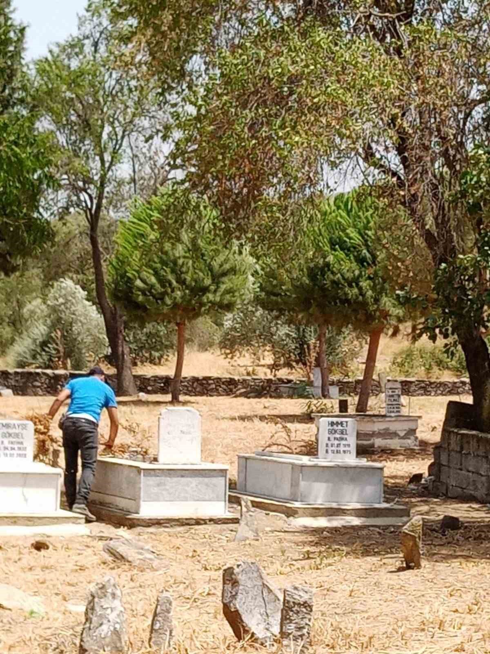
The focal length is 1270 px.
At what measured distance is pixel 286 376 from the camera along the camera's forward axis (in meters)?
45.0

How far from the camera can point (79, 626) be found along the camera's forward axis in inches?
314

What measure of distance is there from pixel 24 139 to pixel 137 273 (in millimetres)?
5756

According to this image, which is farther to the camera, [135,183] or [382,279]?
[135,183]

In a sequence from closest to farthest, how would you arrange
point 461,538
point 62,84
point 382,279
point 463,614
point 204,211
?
1. point 463,614
2. point 461,538
3. point 204,211
4. point 382,279
5. point 62,84

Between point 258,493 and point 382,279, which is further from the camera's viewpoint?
point 382,279

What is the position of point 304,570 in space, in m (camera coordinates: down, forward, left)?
(2.04, 10.73, -0.50)

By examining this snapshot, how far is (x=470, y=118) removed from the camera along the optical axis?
52.2ft

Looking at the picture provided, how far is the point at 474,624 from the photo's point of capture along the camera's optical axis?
809cm

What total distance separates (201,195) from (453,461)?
486 centimetres

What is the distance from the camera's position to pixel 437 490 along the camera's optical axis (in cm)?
1695

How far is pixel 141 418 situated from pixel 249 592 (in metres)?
20.7

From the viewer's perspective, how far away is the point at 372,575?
33.8ft

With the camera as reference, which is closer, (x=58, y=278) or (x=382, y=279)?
(x=382, y=279)

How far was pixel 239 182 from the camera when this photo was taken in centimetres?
1659

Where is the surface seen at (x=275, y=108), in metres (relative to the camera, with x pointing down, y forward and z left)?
(-2.65, 15.45, -0.37)

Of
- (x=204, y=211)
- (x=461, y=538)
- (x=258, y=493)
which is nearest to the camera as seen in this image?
(x=461, y=538)

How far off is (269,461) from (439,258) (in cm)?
383

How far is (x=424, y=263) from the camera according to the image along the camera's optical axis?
17.6m

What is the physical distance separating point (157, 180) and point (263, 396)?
10.0 metres

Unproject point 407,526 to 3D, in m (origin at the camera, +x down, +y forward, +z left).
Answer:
(1.63, 10.45, -1.33)

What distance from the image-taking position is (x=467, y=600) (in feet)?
29.6

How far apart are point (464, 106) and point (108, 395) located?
18.1ft
